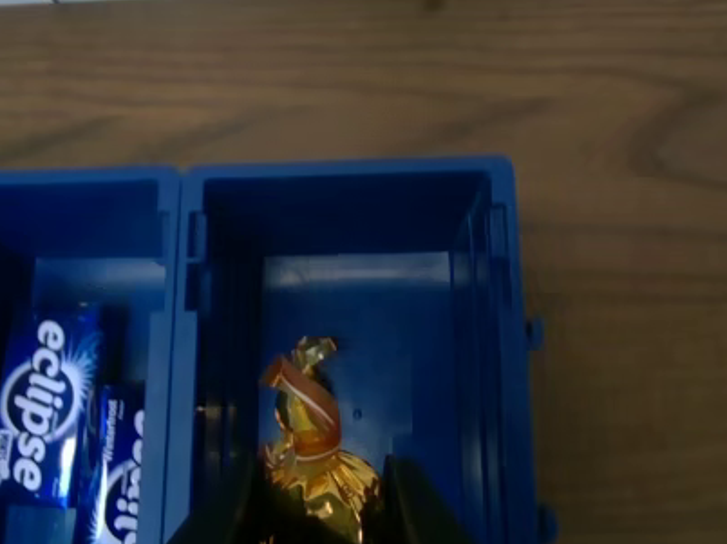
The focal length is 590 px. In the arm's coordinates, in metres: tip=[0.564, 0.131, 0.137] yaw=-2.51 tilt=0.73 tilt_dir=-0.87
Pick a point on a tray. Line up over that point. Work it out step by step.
Tray: at (339, 190)
Spot straight below the gripper: (357, 435)
Offset right in the picture ~ -0.006 m
Offset up in the picture ~ 0.079 m
Picture right, in the arm's axes = (cos(yaw), sin(yaw)) = (cos(-2.51), sin(-2.51)) = (-0.807, -0.590)
Picture up, in the arm's axes = (-sin(yaw), cos(yaw)) = (0.590, -0.807)
Move = offset right * picture right + offset up * picture up = -0.006 * (-0.807, -0.590) + 0.079 * (0.590, -0.807) = (0.051, -0.060) m
New position = tip + move = (0.564, 0.131) + (0.051, -0.060) = (0.615, 0.071) m
Length of the move = sqrt(0.051**2 + (-0.060)**2) = 0.079 m
Lined up to begin with (within 0.02 m)? 0.079 >= 0.02, so no
